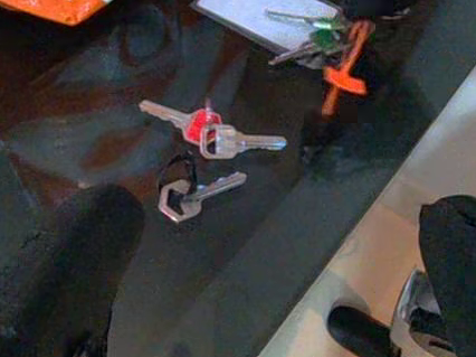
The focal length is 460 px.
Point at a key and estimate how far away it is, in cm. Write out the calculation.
Position in the image: (221, 142)
Endpoints: (201, 141), (286, 141)
Span in the image = 286 − 201 = 85 px
Physical span ≈ 4.7 cm
Depth = focal length × physical span ÷ span in the image = 460 × 4.7 ÷ 85 = 25.4 cm
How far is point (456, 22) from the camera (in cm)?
29.8
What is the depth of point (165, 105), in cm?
26.4
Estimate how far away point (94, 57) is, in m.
0.279
